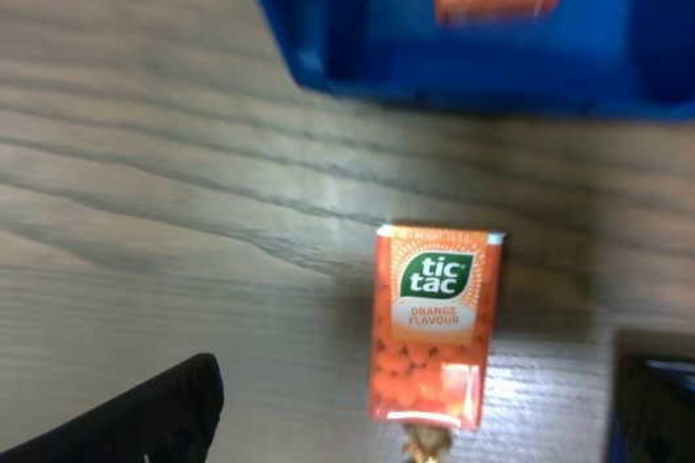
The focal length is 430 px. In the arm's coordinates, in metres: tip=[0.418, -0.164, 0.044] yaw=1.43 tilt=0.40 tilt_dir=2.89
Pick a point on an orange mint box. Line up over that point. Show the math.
Orange mint box: pixel (436, 323)
Where the gripper would land: (412, 331)
Offset right in the picture ≈ 0.008 m
Offset up in the picture ≈ 0.002 m
Picture right, in the arm's axes = (cos(yaw), sin(yaw)) = (cos(1.43), sin(1.43)) = (0.140, 0.990)
Picture up, in the arm's axes = (-sin(yaw), cos(yaw)) = (-0.990, 0.140)
Move = offset right × picture right + offset up × picture up = 0.008 × (0.140, 0.990) + 0.002 × (-0.990, 0.140) = (-0.001, 0.008) m
New position = tip + move = (0.418, -0.164) + (-0.001, 0.008) = (0.417, -0.156) m
Length of the move = √((-0.001)² + 0.008²) = 0.008 m
Lined up to begin with (within 0.02 m)? 0.008 < 0.02, so yes
